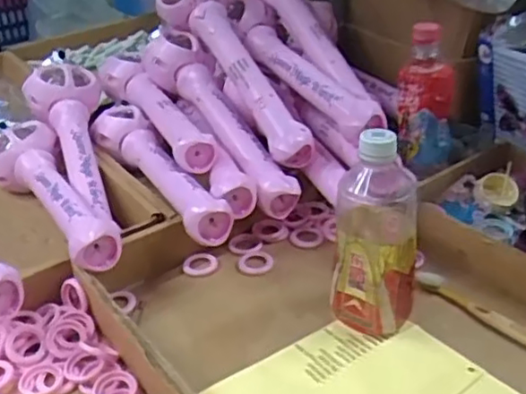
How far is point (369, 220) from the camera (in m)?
0.54
